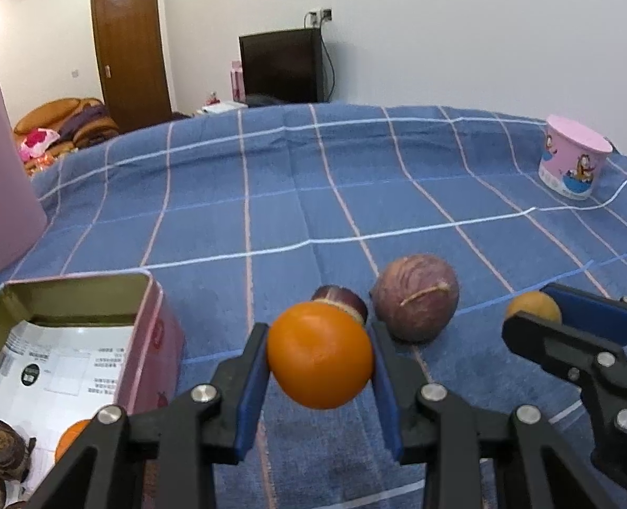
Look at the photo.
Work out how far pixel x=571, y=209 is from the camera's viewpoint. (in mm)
291 mm
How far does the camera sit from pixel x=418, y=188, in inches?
12.8 in
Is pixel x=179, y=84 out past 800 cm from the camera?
no
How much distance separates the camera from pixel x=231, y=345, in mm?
177 mm
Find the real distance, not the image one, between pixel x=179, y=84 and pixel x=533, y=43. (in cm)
393.6 cm
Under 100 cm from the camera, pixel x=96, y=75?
no
